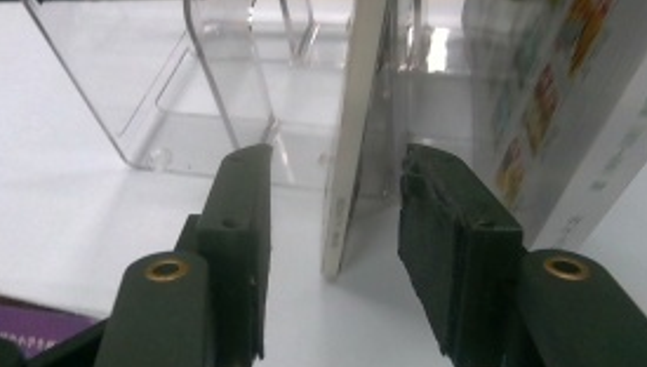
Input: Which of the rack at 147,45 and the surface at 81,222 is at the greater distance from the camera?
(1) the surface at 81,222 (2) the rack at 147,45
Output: 2
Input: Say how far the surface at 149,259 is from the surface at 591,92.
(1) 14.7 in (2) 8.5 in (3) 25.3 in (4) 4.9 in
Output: 4
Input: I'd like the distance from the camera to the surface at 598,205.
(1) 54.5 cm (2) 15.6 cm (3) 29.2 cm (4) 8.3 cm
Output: 2
